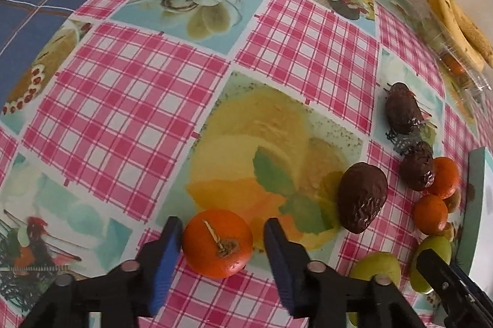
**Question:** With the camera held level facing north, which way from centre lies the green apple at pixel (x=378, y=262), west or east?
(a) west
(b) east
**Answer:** (b)

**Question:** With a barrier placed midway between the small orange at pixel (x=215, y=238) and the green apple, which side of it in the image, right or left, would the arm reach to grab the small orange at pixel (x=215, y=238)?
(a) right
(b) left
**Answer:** (b)

